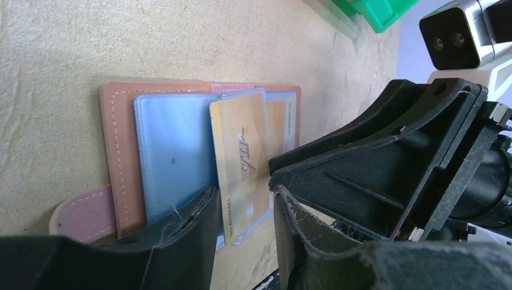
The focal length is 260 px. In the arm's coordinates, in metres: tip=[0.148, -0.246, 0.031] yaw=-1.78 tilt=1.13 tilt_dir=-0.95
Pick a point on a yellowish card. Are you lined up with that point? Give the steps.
Yellowish card: pixel (239, 126)
Spot straight below the gripper: (231, 188)
Gap right in the picture ~ 0.006 m
Gap up in the picture ~ 0.037 m
Picture right, in the arm's axes = (cos(yaw), sin(yaw)) = (cos(-1.78), sin(-1.78)) = (-0.208, -0.978)
Picture up, in the arm's axes = (-sin(yaw), cos(yaw)) = (0.978, -0.208)
Move = gap right * picture right + gap up * picture up = 0.006 * (-0.208, -0.978) + 0.037 * (0.978, -0.208) = (0.035, -0.014) m
Goal = tip + move = (0.148, -0.246) + (0.035, -0.014) = (0.183, -0.260) m
Distance to move = sqrt(0.035**2 + (-0.014)**2) = 0.038 m
Lined up (within 0.02 m)? 0.038 >= 0.02, so no
